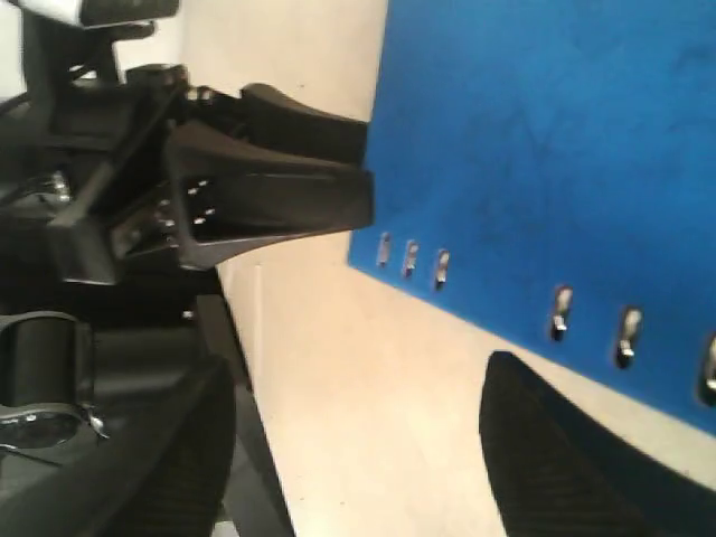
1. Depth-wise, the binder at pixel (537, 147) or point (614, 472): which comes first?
point (614, 472)
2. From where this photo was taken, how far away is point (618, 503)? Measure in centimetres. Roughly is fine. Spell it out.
six centimetres
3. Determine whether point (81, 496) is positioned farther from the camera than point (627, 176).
no
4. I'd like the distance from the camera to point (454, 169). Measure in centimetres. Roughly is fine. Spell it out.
eighteen centimetres
